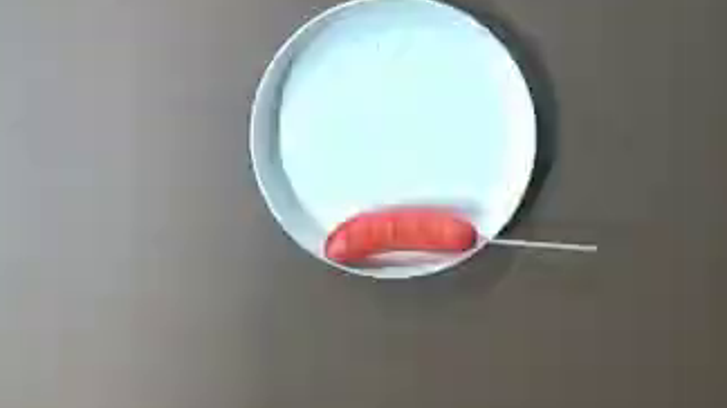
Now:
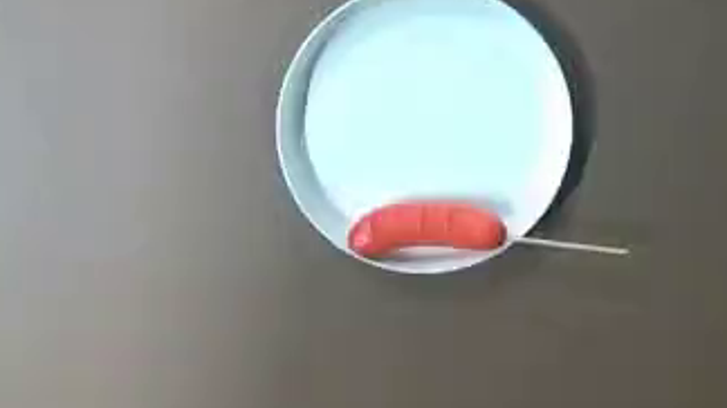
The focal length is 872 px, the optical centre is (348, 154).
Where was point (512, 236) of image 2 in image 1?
[483, 238]
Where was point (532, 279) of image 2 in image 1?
[505, 280]
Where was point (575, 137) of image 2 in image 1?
[540, 143]
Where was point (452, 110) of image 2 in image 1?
[419, 120]
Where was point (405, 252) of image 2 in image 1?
[380, 258]
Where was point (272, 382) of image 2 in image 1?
[257, 392]
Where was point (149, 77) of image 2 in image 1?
[127, 99]
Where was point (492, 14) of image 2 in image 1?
[456, 27]
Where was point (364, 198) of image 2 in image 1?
[338, 209]
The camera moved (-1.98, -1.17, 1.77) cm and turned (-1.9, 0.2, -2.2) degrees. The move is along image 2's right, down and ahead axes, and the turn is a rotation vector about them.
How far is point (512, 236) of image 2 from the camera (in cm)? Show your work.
In image 1: (483, 238)
Lens distortion: small
With the camera's turn undone = (483, 238) rotated by (1.9, -0.2, 2.2) degrees = (477, 214)
Shift in x = 477 - 512 = -35 px
Pixels from centre = 477 - 348 = 129 px
Depth = (focal length · move right - pixels from centre · move ahead) / shift = (872 · (-1.98) - 129 · 1.77) / (-35) = (-1726.56 - 228.33) / (-35) = -1954.89 / (-35) = 55.9 cm
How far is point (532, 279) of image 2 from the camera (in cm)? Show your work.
In image 1: (505, 280)
Lens distortion: small
With the camera's turn undone = (505, 280) rotated by (1.9, -0.2, 2.2) degrees = (497, 256)
Shift in x = 497 - 532 = -35 px
Pixels from centre = 497 - 348 = 149 px
Depth = (focal length · move right - pixels from centre · move ahead) / shift = (872 · (-1.98) - 149 · 1.77) / (-35) = (-1726.56 - 263.73) / (-35) = -1990.29 / (-35) = 56.9 cm
